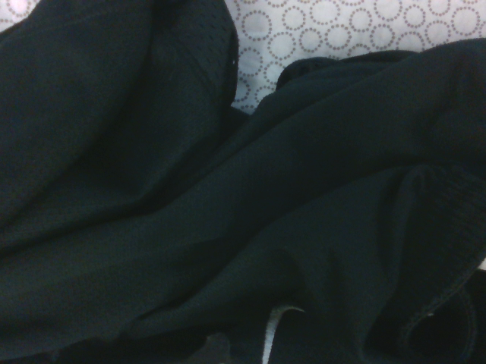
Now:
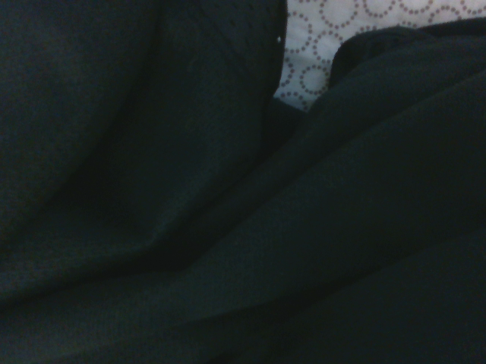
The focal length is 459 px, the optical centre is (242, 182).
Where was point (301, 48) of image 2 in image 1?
[255, 73]
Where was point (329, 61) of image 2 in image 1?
[275, 82]
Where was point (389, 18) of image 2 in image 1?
[318, 53]
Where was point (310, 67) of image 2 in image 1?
[262, 87]
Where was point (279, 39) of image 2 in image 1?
[233, 62]
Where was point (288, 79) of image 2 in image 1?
[246, 95]
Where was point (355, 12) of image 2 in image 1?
[294, 48]
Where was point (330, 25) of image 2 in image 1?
[276, 57]
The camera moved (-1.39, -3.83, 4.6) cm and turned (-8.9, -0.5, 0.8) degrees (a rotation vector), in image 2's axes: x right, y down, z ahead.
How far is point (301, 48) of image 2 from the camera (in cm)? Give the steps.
In image 1: (255, 73)
Lens distortion: small
Without the rotation = (255, 73) rotated by (8.9, 0.5, -0.8) degrees = (258, -6)
Shift in y = -6 − 48 = -54 px
Pixels from centre = -6 − 182 = -188 px
Depth = (focal length × move down − pixels from centre × move ahead) / shift = (459 × (-3.83) − (-188) × 4.6) / (-54) = (-1757.97 − (-864.8)) / (-54) = -893.17 / (-54) = 16.5 cm
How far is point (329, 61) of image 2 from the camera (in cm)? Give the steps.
In image 1: (275, 82)
Lens distortion: small
Without the rotation = (275, 82) rotated by (8.9, 0.5, -0.8) degrees = (279, 3)
Shift in y = 3 − 61 = -58 px
Pixels from centre = 3 − 182 = -179 px
Depth = (focal length × move down − pixels from centre × move ahead) / shift = (459 × (-3.83) − (-179) × 4.6) / (-58) = (-1757.97 − (-823.4)) / (-58) = -934.57 / (-58) = 16.1 cm
